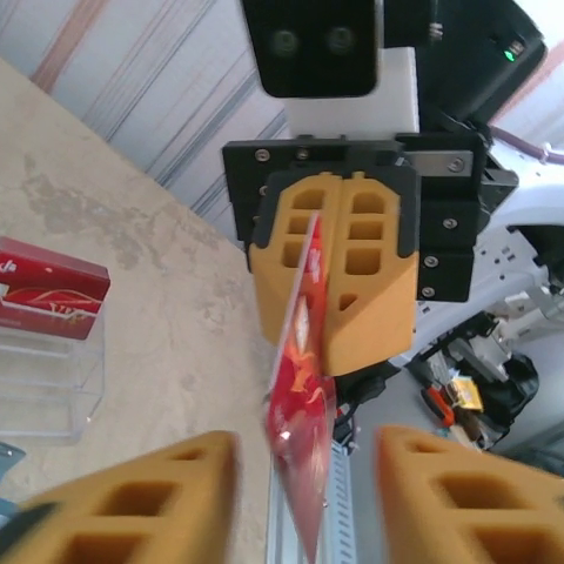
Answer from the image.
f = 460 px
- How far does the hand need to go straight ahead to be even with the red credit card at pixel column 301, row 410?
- 0.8 cm
